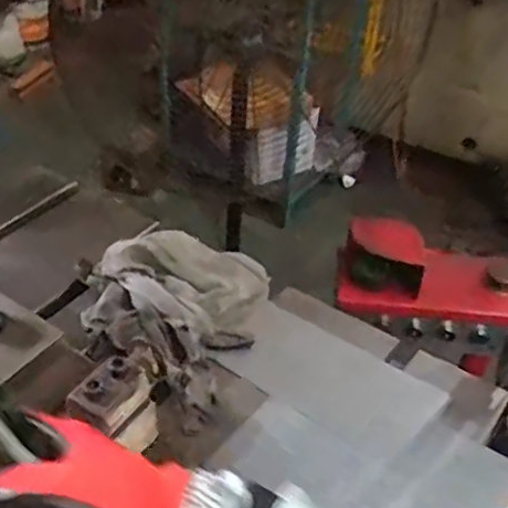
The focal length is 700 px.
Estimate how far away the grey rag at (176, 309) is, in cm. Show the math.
Opposite edges: (106, 248), (252, 344)
Real size ≈ 20.9 cm
Apparent size = √((252 - 106)² + (344 - 248)²) = 175 px
Distance from the camera = focal length · real size / apparent size = 700 · 20.9 / 175 = 83.6 cm
